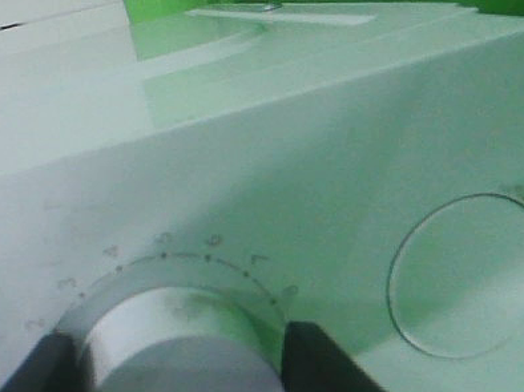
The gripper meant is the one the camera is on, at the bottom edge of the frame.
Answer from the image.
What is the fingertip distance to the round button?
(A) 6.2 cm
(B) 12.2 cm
(A)
